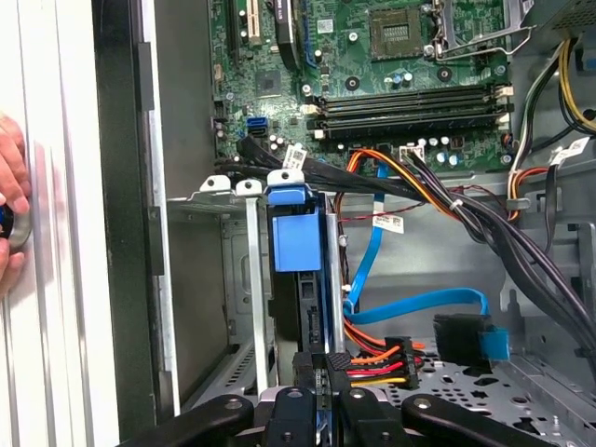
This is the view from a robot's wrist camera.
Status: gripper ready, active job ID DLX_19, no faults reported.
- What depth would a depth sensor at the camera report for the surface at (450, 286)?
- 32 centimetres
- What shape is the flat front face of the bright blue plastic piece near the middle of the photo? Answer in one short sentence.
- It is roughly rectangular.
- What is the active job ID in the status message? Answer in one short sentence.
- The active job ID is DLX_19.
- How far away from the viewer does the surface at (97, 249) sit?
- 36 centimetres
- Given 9 centimetres, is the surface at (315, 313) nearer the camera than that?
- no
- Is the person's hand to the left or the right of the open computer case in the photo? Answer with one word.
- Left
- Can you tell how far the disk near (300, 288) is from the camera?
- 18 centimetres
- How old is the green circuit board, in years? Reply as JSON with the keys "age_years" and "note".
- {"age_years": null, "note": "The age of the board can't be told from the photo."}
